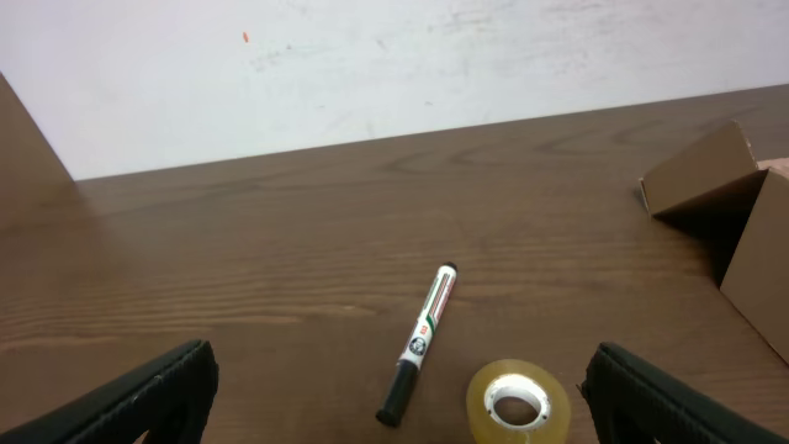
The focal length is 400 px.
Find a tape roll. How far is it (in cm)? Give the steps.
Position in the image: (511, 378)
Endpoints: (466, 401), (568, 401)
Size in pixels = 568 − 466 = 102 px
Physical size ≈ 5.5 cm
Depth = focal length × physical size ÷ size in pixels = 400 × 5.5 ÷ 102 = 21.6 cm
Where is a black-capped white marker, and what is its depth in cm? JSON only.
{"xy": [409, 363], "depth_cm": 25.8}
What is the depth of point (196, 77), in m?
0.557
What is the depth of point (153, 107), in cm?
58.1
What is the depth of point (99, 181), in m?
0.635
